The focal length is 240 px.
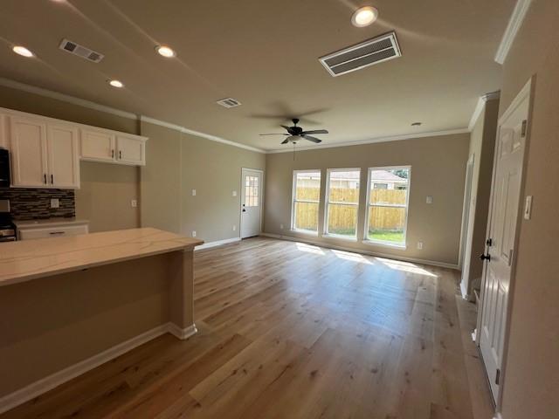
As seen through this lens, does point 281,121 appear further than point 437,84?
Yes

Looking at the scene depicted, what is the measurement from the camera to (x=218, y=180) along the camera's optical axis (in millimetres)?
6027

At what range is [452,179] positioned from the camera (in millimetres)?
4641

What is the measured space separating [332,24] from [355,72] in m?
0.80

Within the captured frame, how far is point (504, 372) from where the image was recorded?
1480 millimetres

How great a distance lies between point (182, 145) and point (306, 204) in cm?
355

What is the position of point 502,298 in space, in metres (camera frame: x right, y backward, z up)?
(1.58, -1.68, -0.63)

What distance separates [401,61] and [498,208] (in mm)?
1604

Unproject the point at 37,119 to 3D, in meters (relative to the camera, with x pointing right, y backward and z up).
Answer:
(-3.10, -3.05, 1.16)

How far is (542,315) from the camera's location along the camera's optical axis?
3.50ft

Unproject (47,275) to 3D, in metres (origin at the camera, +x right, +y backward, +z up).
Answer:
(-1.37, -1.40, -0.39)

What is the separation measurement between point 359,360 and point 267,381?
2.71 feet

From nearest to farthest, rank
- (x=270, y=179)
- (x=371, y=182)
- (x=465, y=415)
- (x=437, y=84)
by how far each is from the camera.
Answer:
(x=465, y=415)
(x=437, y=84)
(x=371, y=182)
(x=270, y=179)

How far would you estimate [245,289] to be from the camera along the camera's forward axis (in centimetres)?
342

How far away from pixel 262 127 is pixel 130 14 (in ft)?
9.89

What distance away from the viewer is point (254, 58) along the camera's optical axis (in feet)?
7.66

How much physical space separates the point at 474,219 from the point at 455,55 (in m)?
2.14

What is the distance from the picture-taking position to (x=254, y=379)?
1810mm

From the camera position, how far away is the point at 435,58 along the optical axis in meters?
2.25

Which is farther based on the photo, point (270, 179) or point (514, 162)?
point (270, 179)

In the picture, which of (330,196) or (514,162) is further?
(330,196)

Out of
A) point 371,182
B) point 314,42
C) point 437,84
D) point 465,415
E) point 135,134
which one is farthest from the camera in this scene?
point 371,182

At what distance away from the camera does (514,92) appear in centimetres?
174
